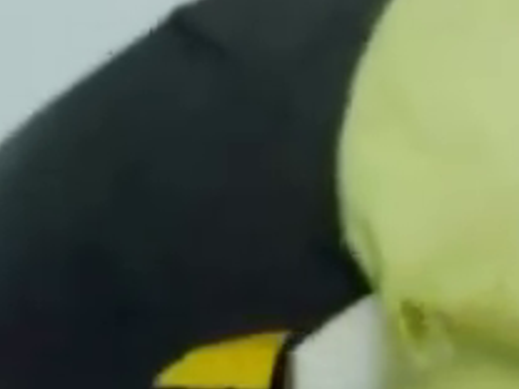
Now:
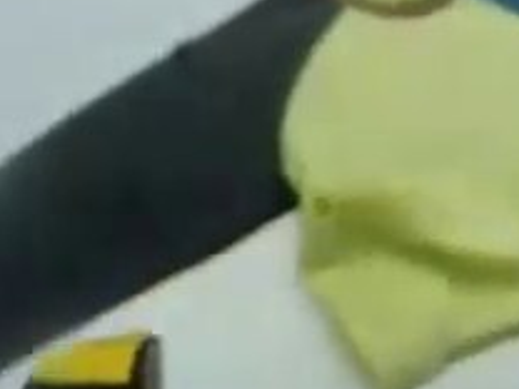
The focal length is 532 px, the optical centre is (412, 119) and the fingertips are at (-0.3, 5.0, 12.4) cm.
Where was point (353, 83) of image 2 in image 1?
[437, 66]
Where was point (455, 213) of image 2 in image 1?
out of view
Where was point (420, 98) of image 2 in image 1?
out of view
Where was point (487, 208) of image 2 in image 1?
out of view
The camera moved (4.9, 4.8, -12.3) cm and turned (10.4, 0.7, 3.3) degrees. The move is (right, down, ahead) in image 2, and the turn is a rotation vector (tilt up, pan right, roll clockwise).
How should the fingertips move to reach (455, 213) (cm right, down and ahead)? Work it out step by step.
Match in image 1: out of view, so can't triangulate
Estimated depth ≈ 30.7 cm
Right of the camera = (x - centre x) · depth / focal length = (455 - 412) · 30.7 / 532 = 2.5 cm
Down from the camera = (y - centre y) · depth / focal length = (213 - 119) · 30.7 / 532 = 5.4 cm
Offset = (right, down, depth) - fingertips = (2.5, 5.4, 30.7) - (-0.3, 5.0, 12.4) = (2.8, 0.4, 18.3) cm
Between the fingers? no
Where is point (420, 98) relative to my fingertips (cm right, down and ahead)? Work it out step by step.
Match in image 1: out of view, so can't triangulate
Estimated depth ≈ 37.4 cm
Right of the camera = (x - centre x) · depth / focal length = (420 - 412) · 37.4 / 532 = 0.6 cm
Down from the camera = (y - centre y) · depth / focal length = (98 - 119) · 37.4 / 532 = -1.5 cm
Offset = (right, down, depth) - fingertips = (0.6, -1.5, 37.4) - (-0.3, 5.0, 12.4) = (0.9, -6.5, 25.0) cm
Between the fingers? no
